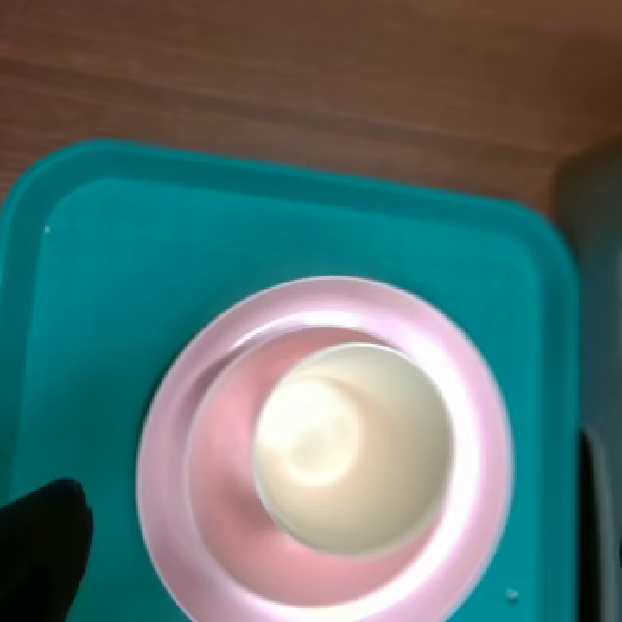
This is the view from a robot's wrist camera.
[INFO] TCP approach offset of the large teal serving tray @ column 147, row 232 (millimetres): 200
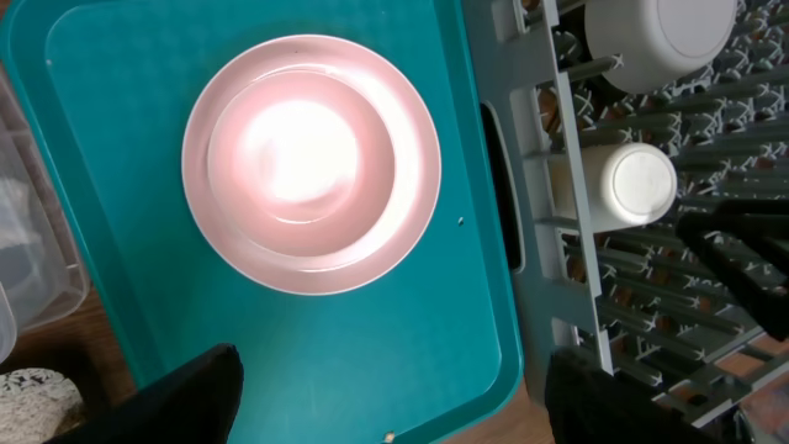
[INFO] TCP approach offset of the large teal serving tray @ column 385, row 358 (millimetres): 191
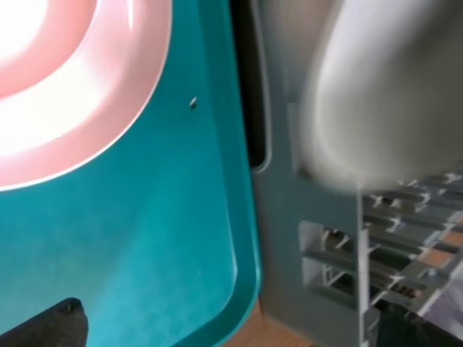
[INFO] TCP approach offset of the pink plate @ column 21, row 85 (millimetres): 102
